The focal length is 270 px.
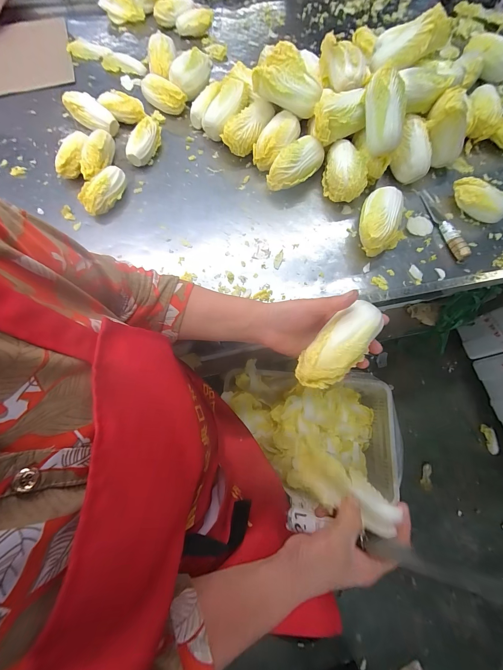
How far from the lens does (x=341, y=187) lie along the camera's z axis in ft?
1.827

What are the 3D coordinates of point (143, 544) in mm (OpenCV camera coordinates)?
(-80, 154, 196)

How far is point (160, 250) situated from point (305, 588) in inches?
22.23

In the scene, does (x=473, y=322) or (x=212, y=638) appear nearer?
(x=212, y=638)

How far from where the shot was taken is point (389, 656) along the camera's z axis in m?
0.989

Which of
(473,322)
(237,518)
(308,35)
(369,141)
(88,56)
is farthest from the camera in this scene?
(473,322)

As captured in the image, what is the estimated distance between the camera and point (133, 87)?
2.218 feet

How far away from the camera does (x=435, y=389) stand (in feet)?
4.199

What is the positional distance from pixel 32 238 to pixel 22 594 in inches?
9.07

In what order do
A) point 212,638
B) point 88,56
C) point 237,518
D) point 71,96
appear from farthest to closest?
point 88,56 → point 71,96 → point 237,518 → point 212,638

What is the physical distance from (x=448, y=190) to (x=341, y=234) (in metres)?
0.288

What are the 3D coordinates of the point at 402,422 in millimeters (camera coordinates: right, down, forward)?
(702, 407, 1240)

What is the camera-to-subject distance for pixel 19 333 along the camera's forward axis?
0.163 m

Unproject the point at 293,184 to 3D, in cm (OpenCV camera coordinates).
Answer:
(9.1, -32.4, 57.5)

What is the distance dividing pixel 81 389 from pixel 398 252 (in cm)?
61.6

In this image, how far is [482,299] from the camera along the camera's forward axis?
956mm

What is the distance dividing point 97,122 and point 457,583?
1867 millimetres

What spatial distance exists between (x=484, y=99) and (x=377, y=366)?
1002 millimetres

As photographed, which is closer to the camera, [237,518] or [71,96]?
[237,518]

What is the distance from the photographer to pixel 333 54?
0.593 metres

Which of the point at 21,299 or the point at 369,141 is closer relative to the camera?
the point at 21,299

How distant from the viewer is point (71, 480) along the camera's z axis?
17.0 centimetres

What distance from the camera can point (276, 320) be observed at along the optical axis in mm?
324
